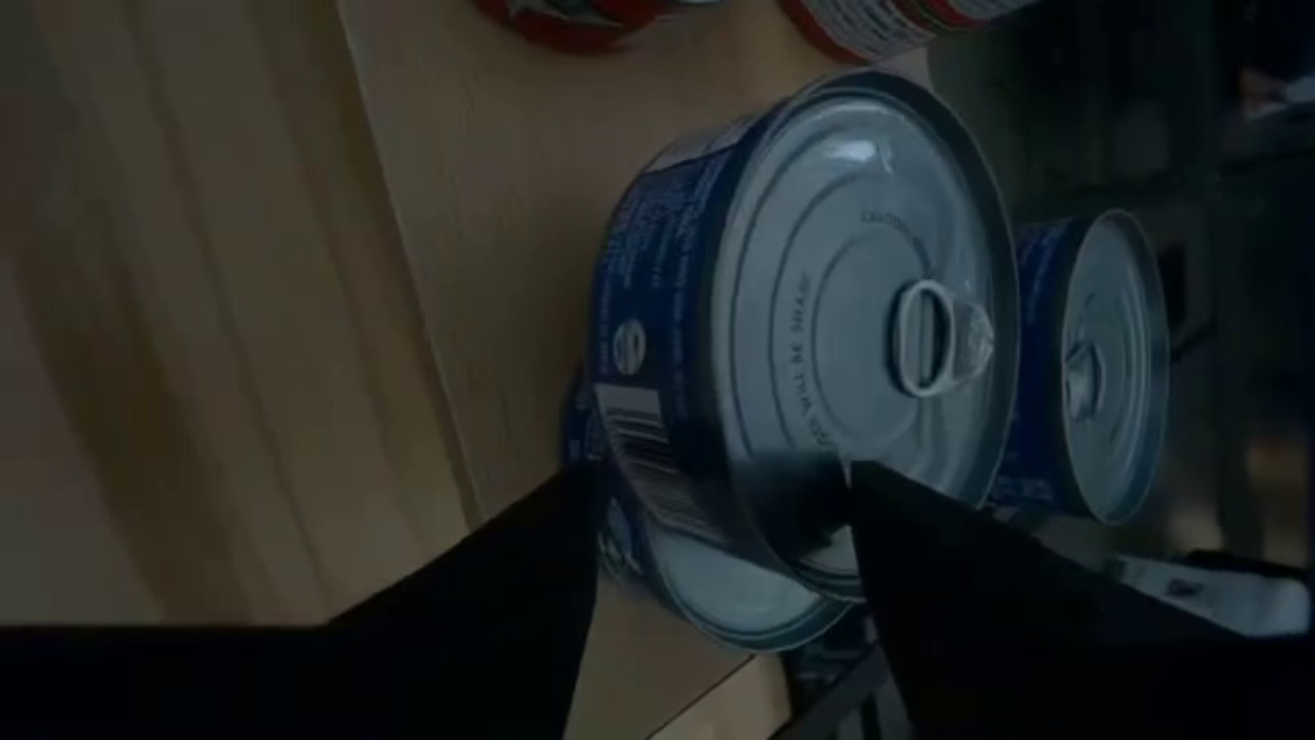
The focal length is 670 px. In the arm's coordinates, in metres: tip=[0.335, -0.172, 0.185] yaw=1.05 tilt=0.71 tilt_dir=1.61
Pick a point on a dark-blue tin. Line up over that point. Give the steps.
Dark-blue tin: at (822, 350)
Where the gripper would land: (724, 487)
Offset right in the picture ≈ 0.008 m
Offset up in the picture ≈ 0.022 m
Picture right, in the arm's axes = (cos(yaw), sin(yaw)) = (cos(1.05), sin(1.05)) = (0.498, 0.867)
Picture up, in the arm's axes = (-sin(yaw), cos(yaw)) = (-0.867, 0.498)
Move = offset right × picture right + offset up × picture up = 0.008 × (0.498, 0.867) + 0.022 × (-0.867, 0.498) = (-0.015, 0.018) m
Goal = tip + move = (0.335, -0.172) + (-0.015, 0.018) = (0.320, -0.154) m
Distance to move = √((-0.015)² + 0.018²) = 0.023 m
Lined up before the move (within 0.02 m)? 0.023 ≥ 0.02, so no
